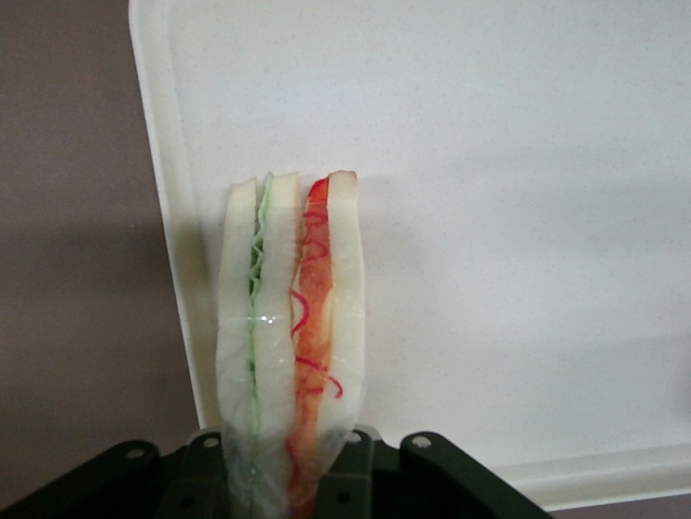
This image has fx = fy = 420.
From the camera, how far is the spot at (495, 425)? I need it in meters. I'd say 0.208 meters.
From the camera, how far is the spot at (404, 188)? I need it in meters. I'd say 0.185 meters.
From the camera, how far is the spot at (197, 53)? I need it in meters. I'd say 0.170 meters.
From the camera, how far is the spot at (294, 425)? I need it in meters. I'd say 0.116 meters.
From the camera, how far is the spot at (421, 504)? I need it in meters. I'd say 0.104 meters.
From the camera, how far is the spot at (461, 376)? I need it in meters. I'd say 0.203 meters.
